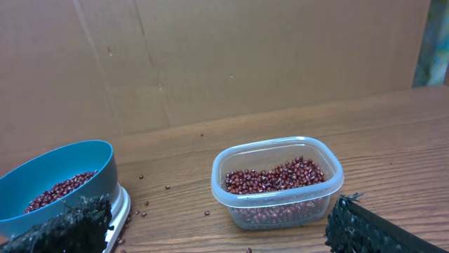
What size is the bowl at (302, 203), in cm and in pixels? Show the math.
Real size ≈ 15.2 cm
Opposite edges: (212, 191), (343, 175)
Size in pixels = √((343 − 212)² + (191 − 175)²) = 132 px
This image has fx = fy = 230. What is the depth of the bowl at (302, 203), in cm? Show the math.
Depth = focal length × real size ÷ size in pixels = 230 × 15.2 ÷ 132 = 26.5 cm
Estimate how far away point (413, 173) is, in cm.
33.2
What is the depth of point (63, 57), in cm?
57.1
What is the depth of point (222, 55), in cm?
56.9
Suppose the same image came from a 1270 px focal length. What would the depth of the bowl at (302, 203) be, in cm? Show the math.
Depth = focal length × real size ÷ size in pixels = 1270 × 15.2 ÷ 132 = 146.2 cm
